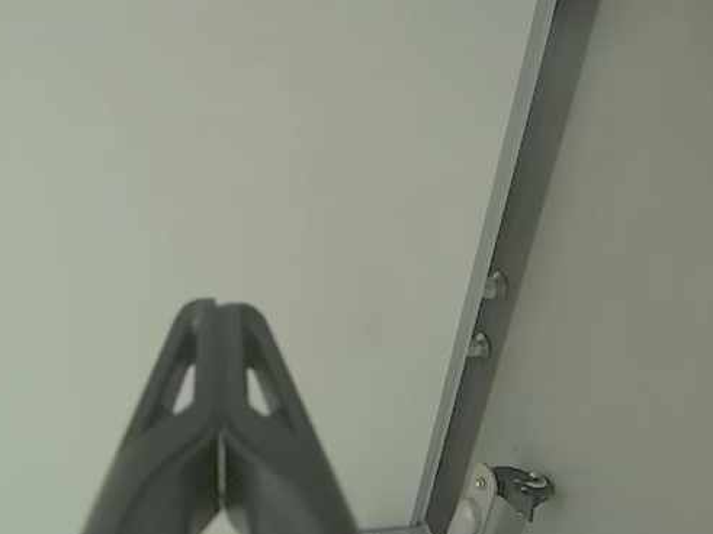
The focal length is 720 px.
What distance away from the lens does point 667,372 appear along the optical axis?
28.37 inches

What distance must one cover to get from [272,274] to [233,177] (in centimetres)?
12.8

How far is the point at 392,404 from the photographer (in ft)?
3.106

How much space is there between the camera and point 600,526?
81.4 cm

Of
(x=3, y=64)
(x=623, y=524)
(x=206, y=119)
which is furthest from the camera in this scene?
(x=623, y=524)

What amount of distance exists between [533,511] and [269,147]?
50.4 centimetres

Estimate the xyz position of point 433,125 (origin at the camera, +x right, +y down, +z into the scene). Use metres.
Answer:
(0.075, -0.145, 0.767)

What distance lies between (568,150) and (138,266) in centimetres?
48.4

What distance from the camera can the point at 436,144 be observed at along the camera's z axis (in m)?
0.779

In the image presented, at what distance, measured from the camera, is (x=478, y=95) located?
0.764 m

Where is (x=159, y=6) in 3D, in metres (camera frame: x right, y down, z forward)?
(-0.176, -0.237, 0.624)

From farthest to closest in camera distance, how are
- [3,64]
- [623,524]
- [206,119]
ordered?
1. [623,524]
2. [206,119]
3. [3,64]

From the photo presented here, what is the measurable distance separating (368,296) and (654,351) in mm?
286

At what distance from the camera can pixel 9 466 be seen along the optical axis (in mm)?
816

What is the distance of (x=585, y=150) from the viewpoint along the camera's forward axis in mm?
816

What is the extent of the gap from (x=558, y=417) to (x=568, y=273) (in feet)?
0.542

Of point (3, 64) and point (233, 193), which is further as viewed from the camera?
point (233, 193)

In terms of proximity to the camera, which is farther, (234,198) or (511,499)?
(511,499)

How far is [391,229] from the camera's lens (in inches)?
32.08

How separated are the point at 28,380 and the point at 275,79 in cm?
43.8

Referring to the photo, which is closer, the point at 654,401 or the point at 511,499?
the point at 654,401

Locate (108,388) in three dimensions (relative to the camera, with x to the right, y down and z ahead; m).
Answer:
(-0.289, 0.144, 0.803)

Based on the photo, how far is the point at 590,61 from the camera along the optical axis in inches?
31.58
